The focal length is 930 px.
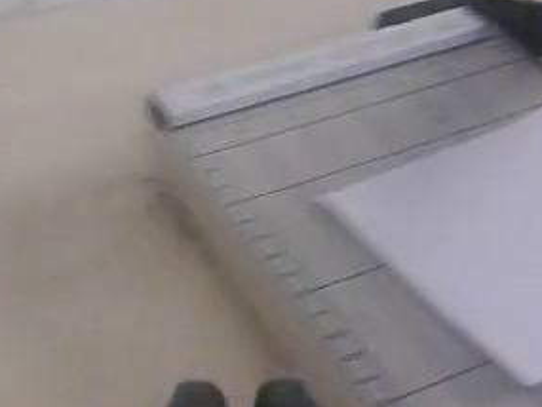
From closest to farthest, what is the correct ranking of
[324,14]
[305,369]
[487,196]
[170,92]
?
[305,369] → [487,196] → [170,92] → [324,14]

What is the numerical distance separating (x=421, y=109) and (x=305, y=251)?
95mm

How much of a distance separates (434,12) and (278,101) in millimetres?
99

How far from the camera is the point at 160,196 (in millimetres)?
430

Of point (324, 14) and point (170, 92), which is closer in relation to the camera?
point (170, 92)

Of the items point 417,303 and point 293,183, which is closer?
point 417,303

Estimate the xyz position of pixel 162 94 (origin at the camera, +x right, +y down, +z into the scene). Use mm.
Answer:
(-49, -49, 420)

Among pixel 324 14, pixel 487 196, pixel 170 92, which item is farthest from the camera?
pixel 324 14

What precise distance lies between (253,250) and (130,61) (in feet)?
0.624

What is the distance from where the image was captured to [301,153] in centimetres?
39.9

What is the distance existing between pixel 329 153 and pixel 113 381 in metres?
0.131

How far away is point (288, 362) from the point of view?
1.124 feet

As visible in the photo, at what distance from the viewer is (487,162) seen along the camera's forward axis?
387mm

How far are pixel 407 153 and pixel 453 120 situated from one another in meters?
0.028

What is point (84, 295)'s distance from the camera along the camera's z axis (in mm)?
385

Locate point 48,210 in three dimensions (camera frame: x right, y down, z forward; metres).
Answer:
(-0.101, 0.003, 0.422)

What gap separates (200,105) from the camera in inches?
16.26

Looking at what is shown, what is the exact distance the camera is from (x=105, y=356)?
36.3 cm

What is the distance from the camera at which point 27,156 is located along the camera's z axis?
0.449 meters

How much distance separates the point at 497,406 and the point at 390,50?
0.181 m

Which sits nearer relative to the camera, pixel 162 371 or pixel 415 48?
pixel 162 371

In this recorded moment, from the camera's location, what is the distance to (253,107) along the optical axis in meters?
0.419

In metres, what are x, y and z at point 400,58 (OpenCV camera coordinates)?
(0.058, -0.066, 0.427)
